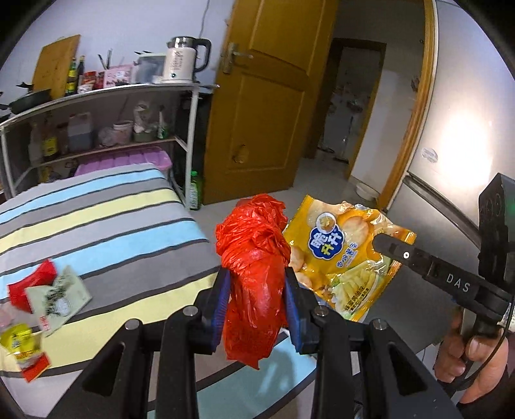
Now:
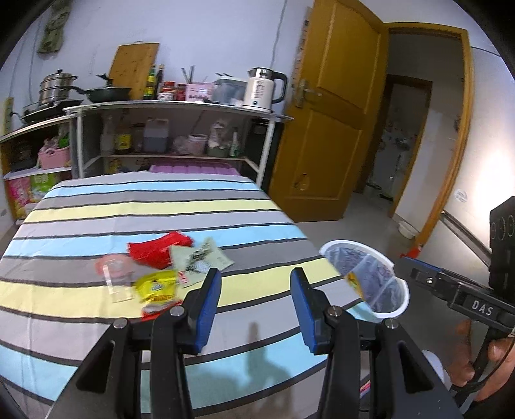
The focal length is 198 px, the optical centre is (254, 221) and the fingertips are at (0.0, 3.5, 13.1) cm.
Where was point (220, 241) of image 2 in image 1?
[85, 266]
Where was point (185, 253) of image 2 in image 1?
[40, 294]
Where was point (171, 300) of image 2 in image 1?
[29, 356]
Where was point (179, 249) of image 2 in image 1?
[34, 290]
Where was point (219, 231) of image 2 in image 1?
[90, 249]
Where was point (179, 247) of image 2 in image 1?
[34, 287]
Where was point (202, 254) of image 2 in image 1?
[59, 292]
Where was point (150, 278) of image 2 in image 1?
[12, 333]
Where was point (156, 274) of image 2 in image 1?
[12, 327]
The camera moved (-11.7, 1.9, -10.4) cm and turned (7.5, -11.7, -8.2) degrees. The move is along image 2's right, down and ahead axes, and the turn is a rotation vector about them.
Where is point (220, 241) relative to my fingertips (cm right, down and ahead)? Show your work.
Same point in image 1: (85, 266)
Lens distortion: too large to triangulate
Depth ~ 30.3 cm
Right of the camera ~ -5.4 cm
Down from the camera ~ 3.1 cm
Offset = (right, down, depth) - fingertips = (-5.4, 3.1, 30.3) - (0.0, 3.5, 13.1) = (-5.4, -0.4, 17.2) cm
Would the fingertips close on that exact spot? no
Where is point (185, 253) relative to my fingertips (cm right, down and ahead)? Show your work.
Same point in image 1: (40, 294)
Lens distortion: too large to triangulate
Depth ~ 23.6 cm
Right of the camera ~ -8.7 cm
Down from the camera ~ 4.1 cm
Offset = (right, down, depth) - fingertips = (-8.7, 4.1, 23.6) - (0.0, 3.5, 13.1) = (-8.7, 0.6, 10.5) cm
Would the fingertips close on that exact spot? no
